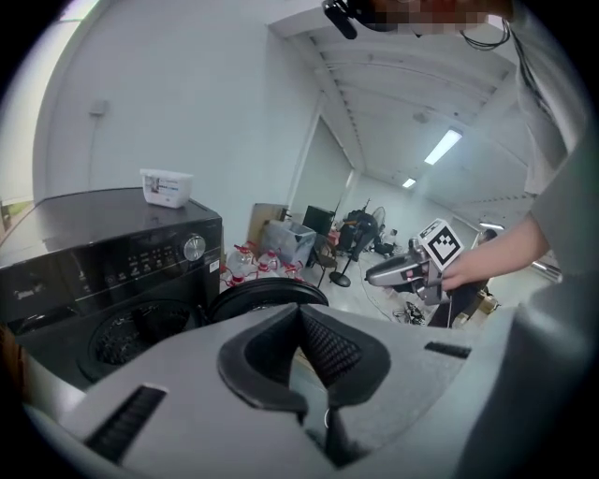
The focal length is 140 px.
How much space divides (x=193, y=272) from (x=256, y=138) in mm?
1307

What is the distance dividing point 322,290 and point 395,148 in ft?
11.84

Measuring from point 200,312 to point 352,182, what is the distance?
5949mm

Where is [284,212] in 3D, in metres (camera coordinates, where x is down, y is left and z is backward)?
(-0.320, 0.191, -1.907)

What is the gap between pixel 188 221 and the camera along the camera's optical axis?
0.29 meters

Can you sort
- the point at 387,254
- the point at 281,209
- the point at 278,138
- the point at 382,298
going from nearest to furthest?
the point at 278,138 < the point at 281,209 < the point at 382,298 < the point at 387,254

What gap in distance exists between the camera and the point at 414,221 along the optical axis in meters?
4.66

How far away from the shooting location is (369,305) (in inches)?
79.31

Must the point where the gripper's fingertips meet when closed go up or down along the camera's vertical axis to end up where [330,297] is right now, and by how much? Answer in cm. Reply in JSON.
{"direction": "down", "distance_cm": 88.7}

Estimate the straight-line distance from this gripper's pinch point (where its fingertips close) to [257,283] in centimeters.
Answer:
34.4

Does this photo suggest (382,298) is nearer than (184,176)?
No

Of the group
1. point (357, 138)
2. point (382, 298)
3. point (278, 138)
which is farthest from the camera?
point (357, 138)

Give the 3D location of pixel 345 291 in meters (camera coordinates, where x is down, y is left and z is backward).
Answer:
(0.949, -0.802, -2.262)

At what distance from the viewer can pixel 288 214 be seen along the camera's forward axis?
1987 mm

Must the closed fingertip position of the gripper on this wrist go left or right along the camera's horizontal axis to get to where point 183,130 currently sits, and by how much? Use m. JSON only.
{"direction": "left", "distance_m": 0.755}

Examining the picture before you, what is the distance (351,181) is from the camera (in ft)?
17.12

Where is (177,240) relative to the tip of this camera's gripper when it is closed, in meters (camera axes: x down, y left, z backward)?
(-0.042, 0.286, -0.154)

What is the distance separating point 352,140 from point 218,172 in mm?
3498

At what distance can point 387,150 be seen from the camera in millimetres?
2973

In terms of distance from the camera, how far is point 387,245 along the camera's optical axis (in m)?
5.08

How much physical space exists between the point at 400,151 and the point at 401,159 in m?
0.48

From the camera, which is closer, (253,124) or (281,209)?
(253,124)

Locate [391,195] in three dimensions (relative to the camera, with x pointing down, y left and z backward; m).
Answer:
(-1.646, -3.789, -5.061)

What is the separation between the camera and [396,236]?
16.599 ft

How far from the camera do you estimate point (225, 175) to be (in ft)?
3.50

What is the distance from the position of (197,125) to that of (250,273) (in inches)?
43.74

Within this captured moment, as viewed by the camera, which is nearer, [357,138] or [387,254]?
[357,138]
